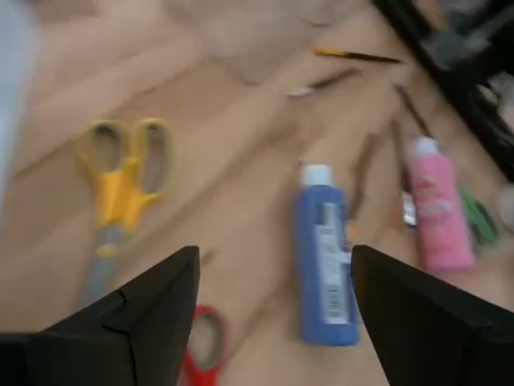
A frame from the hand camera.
> To narrow the gap between the blue-and-white tube at [321, 254] and the pink bottle at [434, 211] by nudging only the pink bottle at [434, 211], which side of the pink bottle at [434, 211] do you touch, right or left, in the camera's view?
right
> Suppose a caption reads 'the blue-and-white tube at [321, 254] appears on the right side of the pink bottle at [434, 211]'. Is the caption in error?
yes
